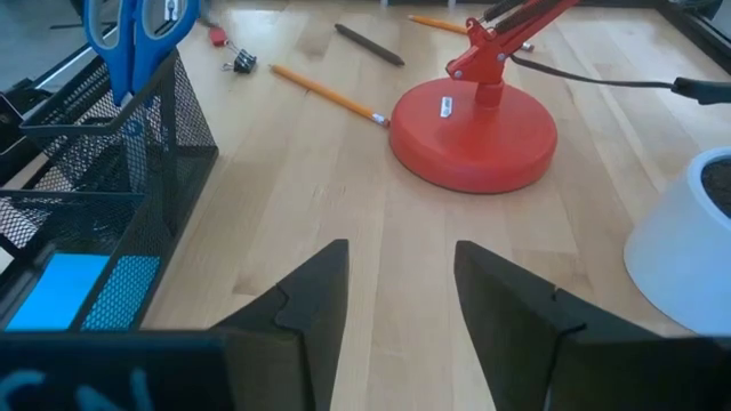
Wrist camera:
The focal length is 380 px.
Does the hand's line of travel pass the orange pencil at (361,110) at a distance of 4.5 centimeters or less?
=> Yes.
